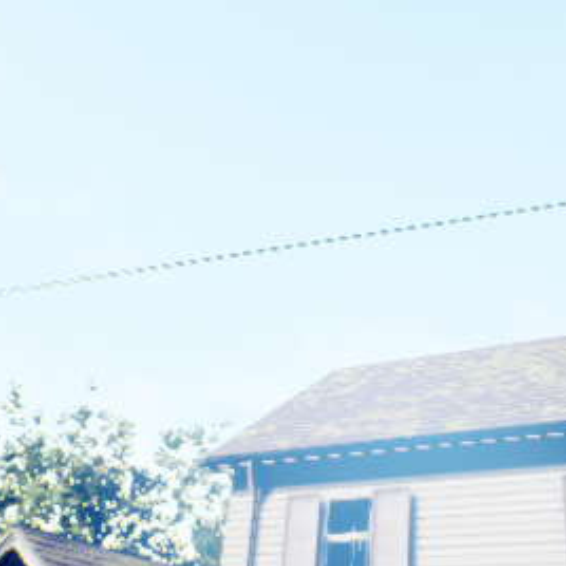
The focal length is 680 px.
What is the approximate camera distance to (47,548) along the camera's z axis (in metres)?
14.5

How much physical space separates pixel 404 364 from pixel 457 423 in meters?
6.65

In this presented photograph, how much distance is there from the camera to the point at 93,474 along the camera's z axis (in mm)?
44729

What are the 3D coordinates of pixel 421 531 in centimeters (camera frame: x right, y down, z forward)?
(238, 427, 1079)

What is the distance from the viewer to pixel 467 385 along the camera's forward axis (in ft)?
46.4

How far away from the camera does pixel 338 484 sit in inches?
474

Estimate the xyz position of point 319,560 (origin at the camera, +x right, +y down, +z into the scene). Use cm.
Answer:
(69, 500, 1143)

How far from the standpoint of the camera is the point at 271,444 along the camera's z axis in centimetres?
1325

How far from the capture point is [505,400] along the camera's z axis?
1227cm

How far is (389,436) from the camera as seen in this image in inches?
465

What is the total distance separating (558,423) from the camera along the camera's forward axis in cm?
1017

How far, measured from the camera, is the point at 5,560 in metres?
15.0

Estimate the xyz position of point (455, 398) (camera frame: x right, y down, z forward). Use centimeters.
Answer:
(359, 244, 1334)
